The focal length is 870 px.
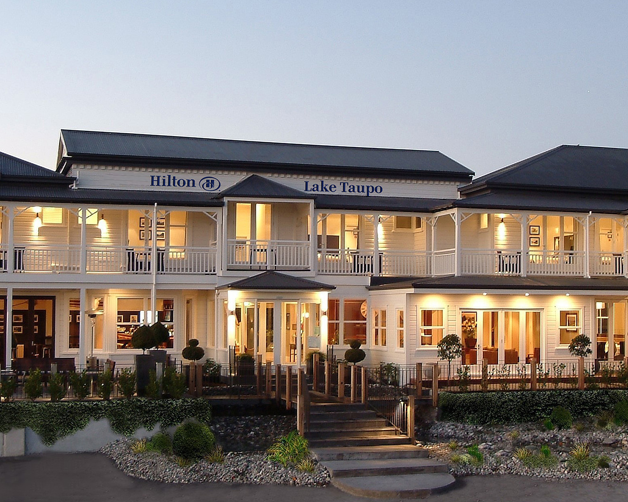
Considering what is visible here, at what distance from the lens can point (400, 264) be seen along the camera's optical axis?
32.2 metres

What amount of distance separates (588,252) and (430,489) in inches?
642

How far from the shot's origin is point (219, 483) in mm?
18343

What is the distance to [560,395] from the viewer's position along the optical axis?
25007mm

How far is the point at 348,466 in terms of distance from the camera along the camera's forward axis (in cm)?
1894

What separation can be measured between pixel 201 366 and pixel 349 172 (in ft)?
41.9

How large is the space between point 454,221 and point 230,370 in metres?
10.6

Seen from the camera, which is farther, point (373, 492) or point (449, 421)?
point (449, 421)

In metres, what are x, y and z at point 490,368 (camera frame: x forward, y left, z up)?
(28.35, -5.74, -3.81)

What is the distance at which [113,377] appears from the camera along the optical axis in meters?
23.3

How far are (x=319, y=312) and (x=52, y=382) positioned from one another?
10338 millimetres

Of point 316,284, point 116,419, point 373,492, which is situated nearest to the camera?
point 373,492

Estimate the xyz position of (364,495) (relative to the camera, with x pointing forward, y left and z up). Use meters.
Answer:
(17.41, -1.01, -4.88)

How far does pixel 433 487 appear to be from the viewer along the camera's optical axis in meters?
17.6

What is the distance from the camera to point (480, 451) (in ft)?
67.9

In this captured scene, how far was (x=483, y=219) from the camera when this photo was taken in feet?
108

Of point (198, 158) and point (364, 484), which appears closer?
point (364, 484)

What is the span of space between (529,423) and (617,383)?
387 centimetres

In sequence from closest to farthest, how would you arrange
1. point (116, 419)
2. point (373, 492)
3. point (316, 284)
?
point (373, 492)
point (116, 419)
point (316, 284)

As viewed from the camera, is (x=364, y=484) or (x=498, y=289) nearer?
(x=364, y=484)

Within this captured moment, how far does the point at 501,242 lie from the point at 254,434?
46.1 ft

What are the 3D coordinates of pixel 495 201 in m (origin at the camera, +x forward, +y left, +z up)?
(31.15, -6.48, 1.77)

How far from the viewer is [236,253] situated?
30154 millimetres
